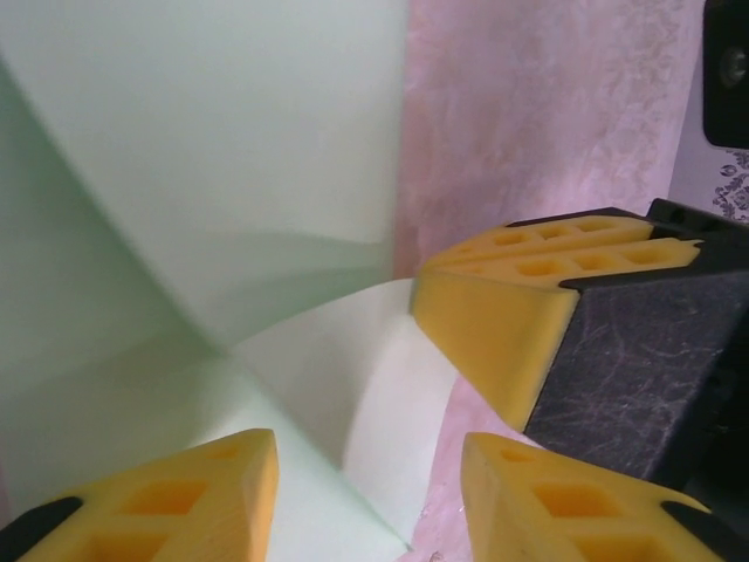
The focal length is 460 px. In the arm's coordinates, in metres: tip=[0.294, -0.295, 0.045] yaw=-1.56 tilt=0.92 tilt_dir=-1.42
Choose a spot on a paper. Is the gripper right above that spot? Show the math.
Paper: pixel (349, 365)
Going straight down, the gripper lands at: (272, 400)
Offset right in the image ≈ 0.028 m
Offset up in the image ≈ -0.001 m
Image right, in the arm's axes = (cos(yaw), sin(yaw)) = (cos(-1.56), sin(-1.56)) = (0.011, -1.000)
Image up, in the arm's axes = (-sin(yaw), cos(yaw)) = (1.000, 0.011)
Move = offset right × image right + offset up × image up = 0.028 × (0.011, -1.000) + (-0.001) × (1.000, 0.011) = (-0.001, -0.028) m
Target = tip + move = (0.294, -0.295) + (-0.001, -0.028) = (0.293, -0.323) m
Distance to move = √((-0.001)² + (-0.028)²) = 0.028 m
Lined up (within 0.02 m)? 0.028 ≥ 0.02, so no
